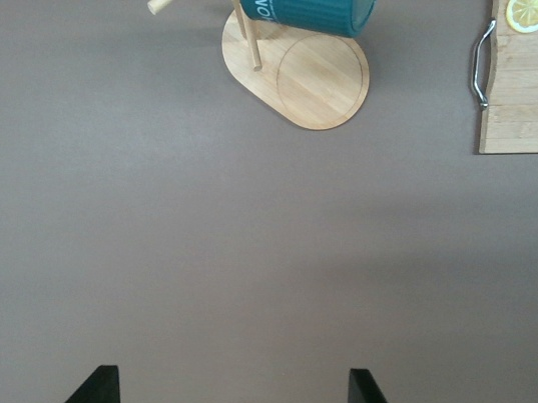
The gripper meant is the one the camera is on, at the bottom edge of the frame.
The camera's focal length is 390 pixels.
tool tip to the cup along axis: 15.5 cm
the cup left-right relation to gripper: right
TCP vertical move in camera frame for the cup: up
